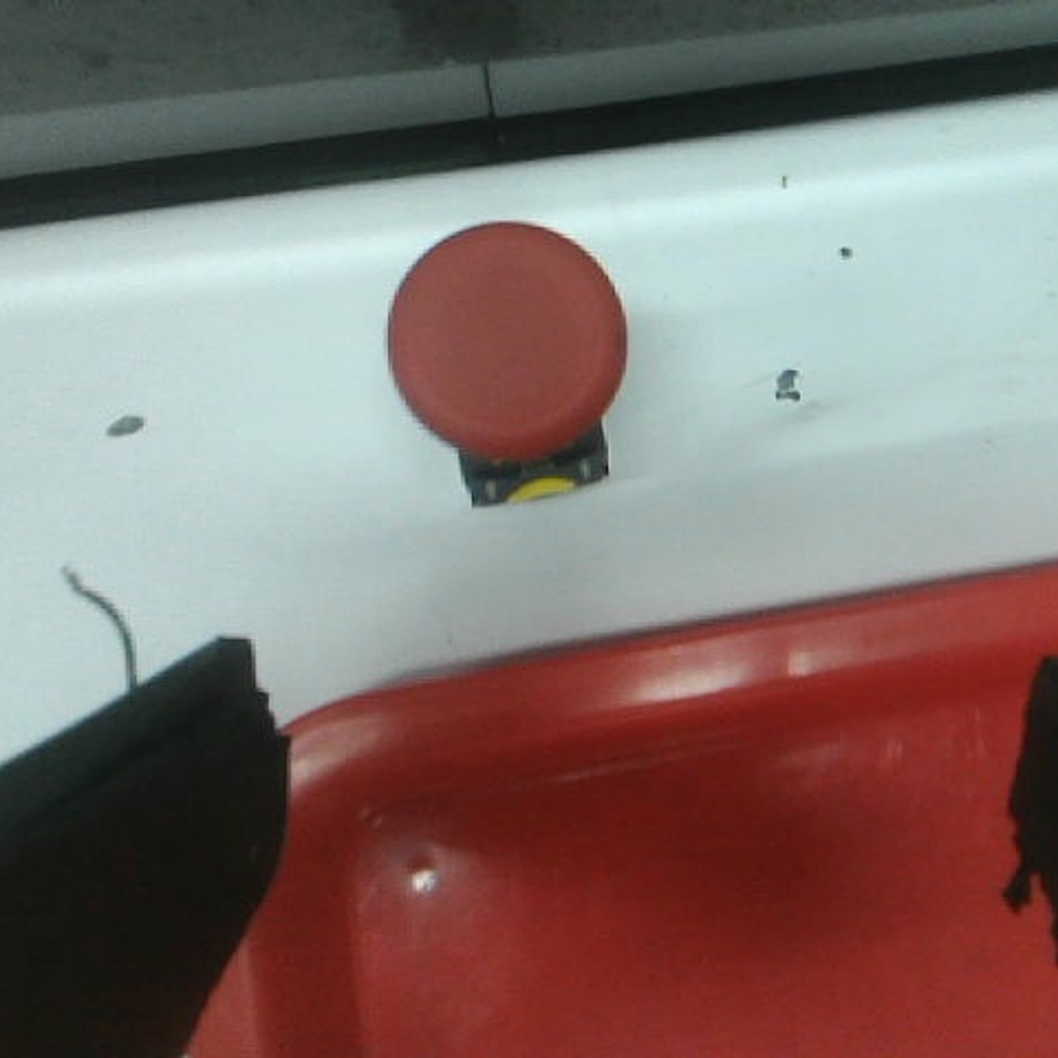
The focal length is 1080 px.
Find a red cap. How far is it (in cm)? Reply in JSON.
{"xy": [505, 338], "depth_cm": 18.0}
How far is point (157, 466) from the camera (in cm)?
24.1
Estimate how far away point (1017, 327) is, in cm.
26.2
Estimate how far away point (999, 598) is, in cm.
21.7
